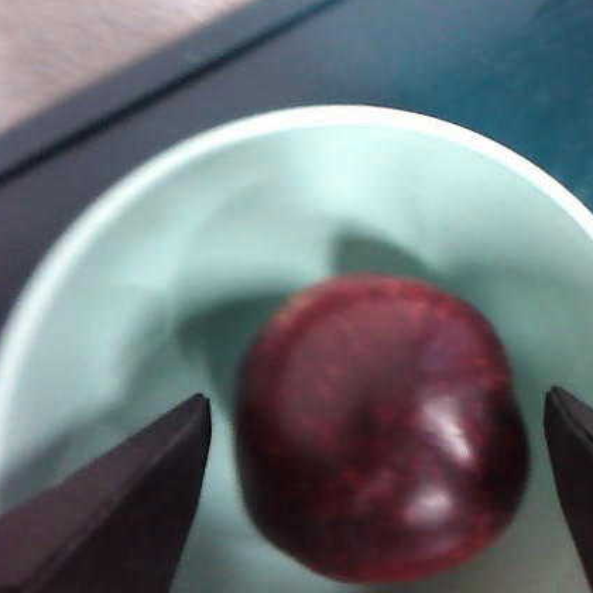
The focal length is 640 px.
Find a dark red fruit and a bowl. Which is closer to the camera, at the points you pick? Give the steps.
Dark red fruit: at (384, 441), depth ~ 10.4 cm
Bowl: at (139, 314), depth ~ 13.7 cm
Comparison: 10.4 < 13.7
Closer to the camera: dark red fruit
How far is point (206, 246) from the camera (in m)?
0.147
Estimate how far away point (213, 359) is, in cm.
16.0
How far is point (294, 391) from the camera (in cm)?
10.8
